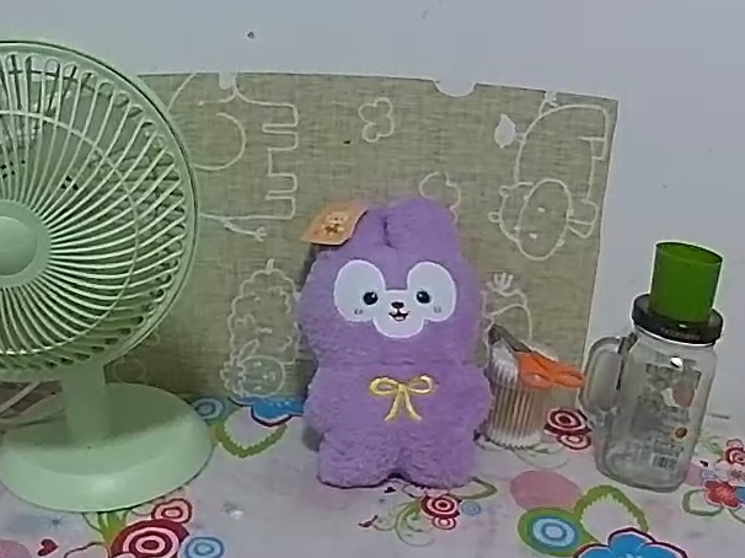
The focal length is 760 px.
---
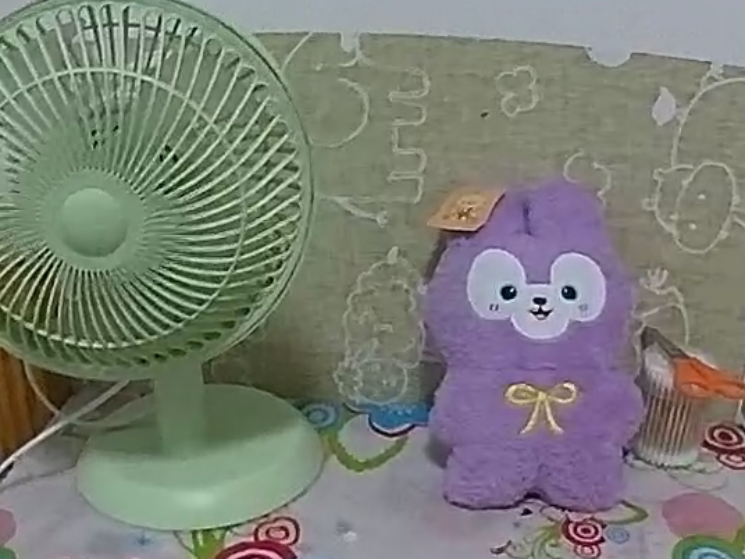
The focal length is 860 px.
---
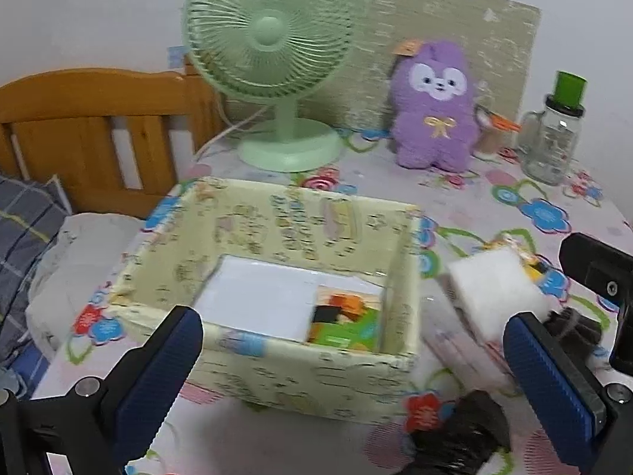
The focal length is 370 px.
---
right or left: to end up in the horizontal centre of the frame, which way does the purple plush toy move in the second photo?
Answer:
Left.
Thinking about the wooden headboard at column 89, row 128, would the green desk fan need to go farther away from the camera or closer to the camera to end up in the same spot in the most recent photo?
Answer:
Farther.
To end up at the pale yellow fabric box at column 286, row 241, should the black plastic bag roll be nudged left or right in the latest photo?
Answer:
Left.
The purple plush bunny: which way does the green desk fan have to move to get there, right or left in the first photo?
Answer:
Right.
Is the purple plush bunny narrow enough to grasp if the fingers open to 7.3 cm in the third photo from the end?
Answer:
No.
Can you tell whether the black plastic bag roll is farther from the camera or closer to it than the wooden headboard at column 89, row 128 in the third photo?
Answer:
Closer.
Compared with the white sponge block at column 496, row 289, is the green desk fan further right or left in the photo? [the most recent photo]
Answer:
Left.
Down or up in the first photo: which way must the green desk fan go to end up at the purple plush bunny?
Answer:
Down.
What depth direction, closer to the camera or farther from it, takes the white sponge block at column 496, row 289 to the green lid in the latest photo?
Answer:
Farther.
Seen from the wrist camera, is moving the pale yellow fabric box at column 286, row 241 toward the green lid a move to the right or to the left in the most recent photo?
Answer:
Right.
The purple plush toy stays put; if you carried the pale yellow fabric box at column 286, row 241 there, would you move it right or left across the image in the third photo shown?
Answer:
Right.
